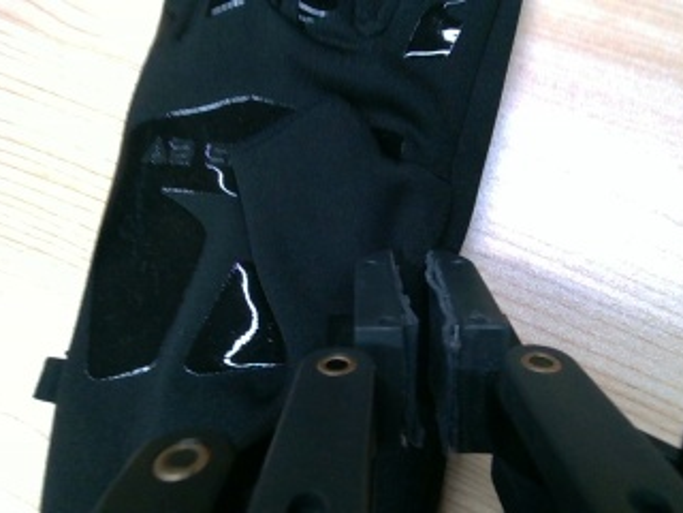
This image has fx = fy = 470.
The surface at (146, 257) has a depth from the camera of 10.7 centimetres.
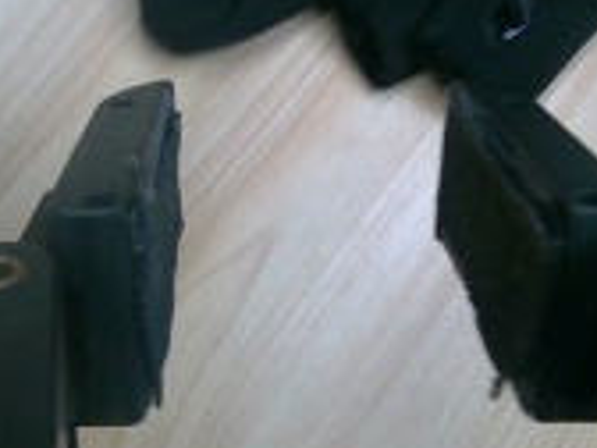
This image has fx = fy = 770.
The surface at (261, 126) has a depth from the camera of 17.1 centimetres.
